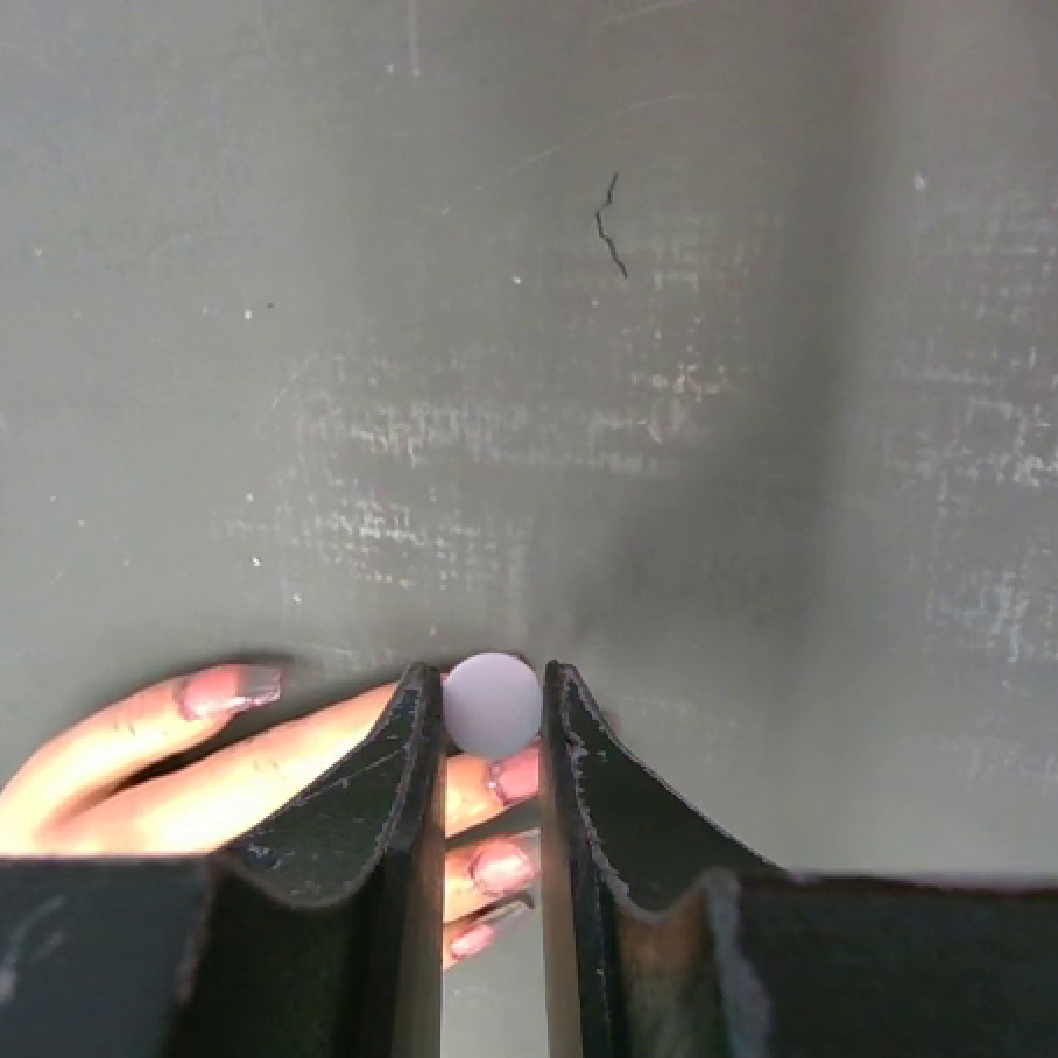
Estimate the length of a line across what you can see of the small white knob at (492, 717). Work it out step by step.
Physical span ≈ 1.6 cm
Edges: (492, 653), (492, 760)
Apparent span = 760 - 653 = 107 px
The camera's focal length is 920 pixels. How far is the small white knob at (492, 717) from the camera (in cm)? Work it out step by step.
Distance from the camera = focal length · physical span / apparent span = 920 · 1.6 / 107 = 13.8 cm
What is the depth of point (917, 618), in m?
0.153
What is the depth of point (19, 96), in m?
0.185
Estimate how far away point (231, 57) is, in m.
0.166
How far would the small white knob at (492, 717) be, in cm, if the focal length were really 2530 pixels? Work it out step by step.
Distance from the camera = focal length · physical span / apparent span = 2530 · 1.6 / 107 = 37.8 cm
